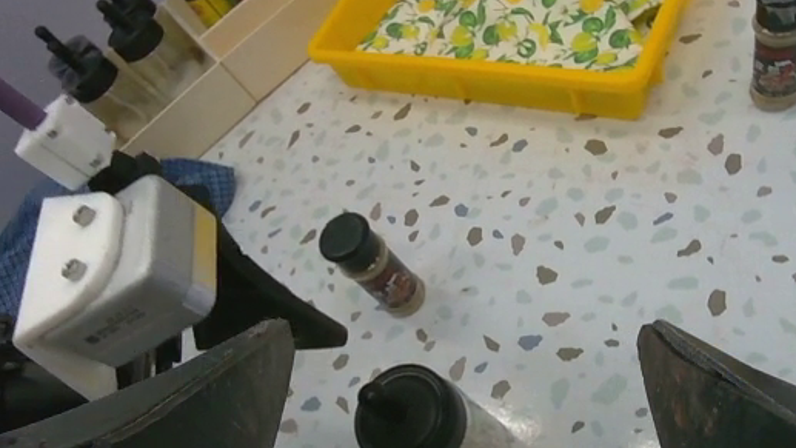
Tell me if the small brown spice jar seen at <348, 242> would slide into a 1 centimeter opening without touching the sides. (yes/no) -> no
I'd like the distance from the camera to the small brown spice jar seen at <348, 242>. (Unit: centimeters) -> 42.8 centimeters
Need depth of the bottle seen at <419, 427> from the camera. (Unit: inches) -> 13.1 inches
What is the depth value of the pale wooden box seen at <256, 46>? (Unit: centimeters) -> 69.1 centimeters
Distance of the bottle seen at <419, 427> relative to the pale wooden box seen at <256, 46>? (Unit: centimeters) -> 53.8 centimeters
